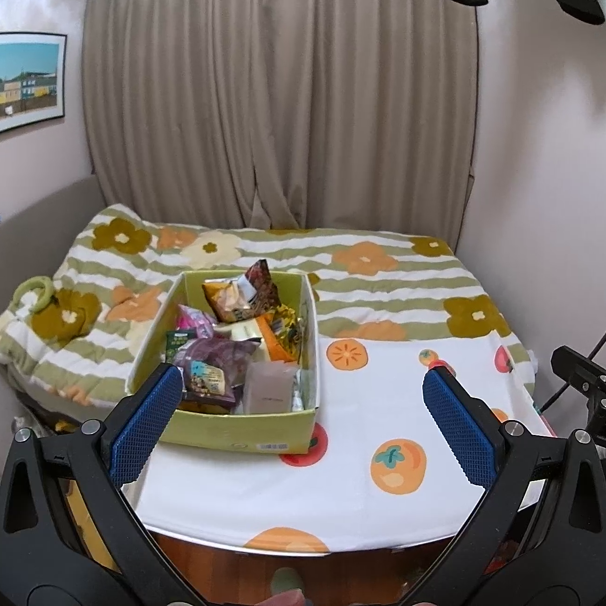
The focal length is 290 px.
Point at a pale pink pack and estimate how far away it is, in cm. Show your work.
Position in the image: (267, 394)
Opposite edges: (244, 385), (295, 390)
Size in the image = sqrt((295 - 244)^2 + (390 - 385)^2) = 51 px
Real size ≈ 6.9 cm
Depth = focal length * real size / size in the image = 290 * 6.9 / 51 = 39.2 cm
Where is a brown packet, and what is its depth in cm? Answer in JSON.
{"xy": [263, 282], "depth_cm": 43.2}
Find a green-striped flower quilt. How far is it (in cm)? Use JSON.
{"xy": [350, 265], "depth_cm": 116.3}
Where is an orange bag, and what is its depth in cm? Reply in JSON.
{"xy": [229, 298], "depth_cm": 41.5}
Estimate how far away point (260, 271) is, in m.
0.418
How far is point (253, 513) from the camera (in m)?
0.280
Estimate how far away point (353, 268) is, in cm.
114.9
